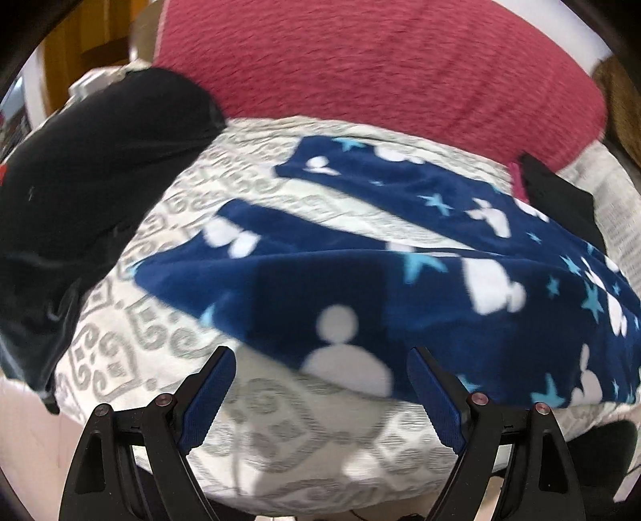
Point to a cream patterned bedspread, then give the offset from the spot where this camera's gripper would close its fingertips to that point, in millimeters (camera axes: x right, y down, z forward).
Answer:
(132, 341), offset (-156, 18, 28)

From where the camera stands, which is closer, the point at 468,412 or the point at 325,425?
the point at 468,412

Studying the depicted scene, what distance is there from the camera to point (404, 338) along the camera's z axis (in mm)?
161

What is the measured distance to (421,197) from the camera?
0.998ft

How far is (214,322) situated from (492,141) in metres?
0.635

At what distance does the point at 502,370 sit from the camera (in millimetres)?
139

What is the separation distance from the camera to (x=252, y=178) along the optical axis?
32.2 centimetres

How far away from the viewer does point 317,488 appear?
0.387 feet

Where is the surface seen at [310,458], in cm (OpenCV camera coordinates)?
(-0.6, 11.7, 13.0)

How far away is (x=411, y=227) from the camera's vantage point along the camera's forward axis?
0.910ft

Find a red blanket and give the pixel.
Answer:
[381,67]

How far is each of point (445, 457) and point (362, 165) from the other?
0.375 meters

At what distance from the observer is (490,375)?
13.9 centimetres

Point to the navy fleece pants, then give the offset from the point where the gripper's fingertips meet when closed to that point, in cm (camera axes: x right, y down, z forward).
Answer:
[360,256], offset (2.9, -5.0, 4.2)

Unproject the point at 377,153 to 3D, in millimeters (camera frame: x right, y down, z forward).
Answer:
(97, -208, 370)

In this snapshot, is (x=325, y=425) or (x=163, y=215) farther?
(x=163, y=215)

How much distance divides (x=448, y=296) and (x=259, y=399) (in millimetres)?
155

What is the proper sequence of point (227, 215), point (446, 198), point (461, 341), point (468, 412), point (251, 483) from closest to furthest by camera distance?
1. point (468, 412)
2. point (251, 483)
3. point (461, 341)
4. point (227, 215)
5. point (446, 198)

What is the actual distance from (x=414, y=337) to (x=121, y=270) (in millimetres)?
288

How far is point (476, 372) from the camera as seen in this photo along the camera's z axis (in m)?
0.143
